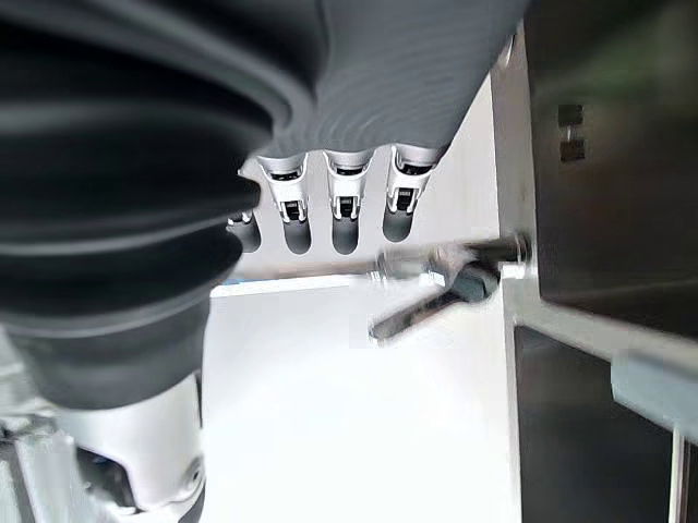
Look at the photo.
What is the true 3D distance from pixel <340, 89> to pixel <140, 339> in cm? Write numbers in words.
six centimetres
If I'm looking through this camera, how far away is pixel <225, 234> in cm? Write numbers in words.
seven centimetres
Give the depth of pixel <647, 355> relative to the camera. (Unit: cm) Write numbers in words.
nineteen centimetres
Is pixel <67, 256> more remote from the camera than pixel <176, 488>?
no
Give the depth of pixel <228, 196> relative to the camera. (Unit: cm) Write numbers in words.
six centimetres
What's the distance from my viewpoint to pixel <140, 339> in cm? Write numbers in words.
six centimetres
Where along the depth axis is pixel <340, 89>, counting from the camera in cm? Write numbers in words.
seven centimetres
